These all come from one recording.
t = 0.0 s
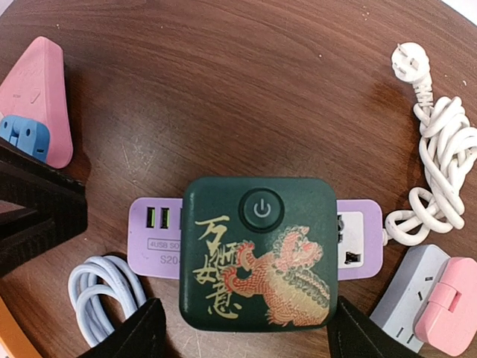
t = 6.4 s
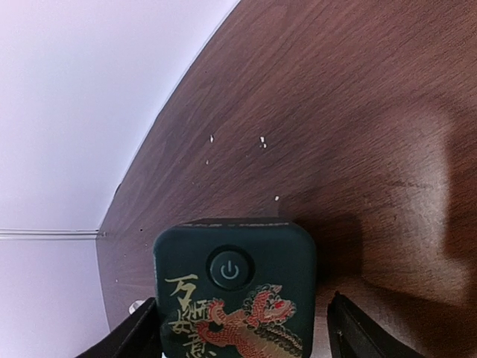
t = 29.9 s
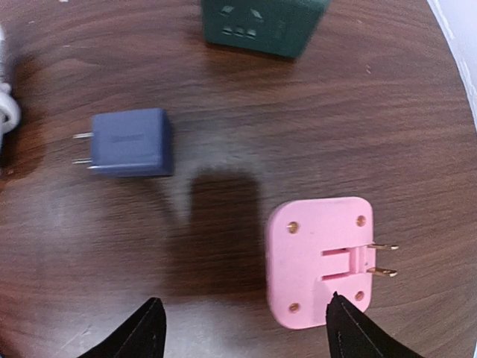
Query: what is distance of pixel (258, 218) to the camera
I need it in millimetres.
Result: around 128 mm
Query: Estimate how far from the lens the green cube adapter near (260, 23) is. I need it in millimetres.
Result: around 105 mm
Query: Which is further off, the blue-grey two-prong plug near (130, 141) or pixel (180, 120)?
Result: pixel (180, 120)
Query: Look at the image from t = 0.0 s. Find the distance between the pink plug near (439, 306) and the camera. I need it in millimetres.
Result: around 114 mm
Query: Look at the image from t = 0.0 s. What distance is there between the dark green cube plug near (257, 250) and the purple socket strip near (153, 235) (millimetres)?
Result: around 86 mm
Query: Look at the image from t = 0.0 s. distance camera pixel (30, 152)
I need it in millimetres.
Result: around 141 mm
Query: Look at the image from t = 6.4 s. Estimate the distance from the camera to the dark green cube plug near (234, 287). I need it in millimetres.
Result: around 74 mm
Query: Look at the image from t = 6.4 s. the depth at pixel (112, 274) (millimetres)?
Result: around 545 mm
